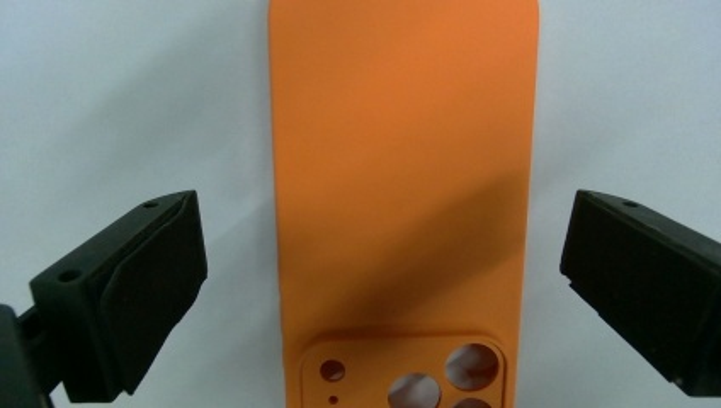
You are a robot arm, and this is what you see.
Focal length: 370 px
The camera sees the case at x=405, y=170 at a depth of 10.8 cm.
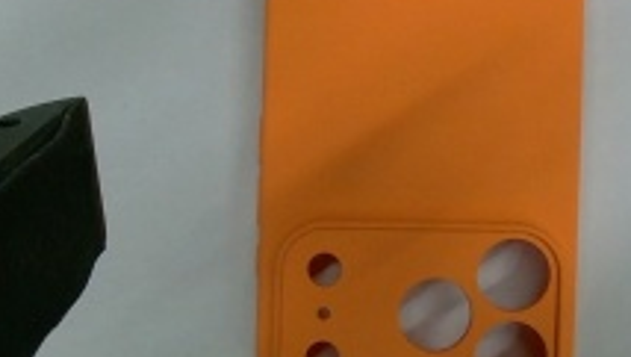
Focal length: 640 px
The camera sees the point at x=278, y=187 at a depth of 15.2 cm.
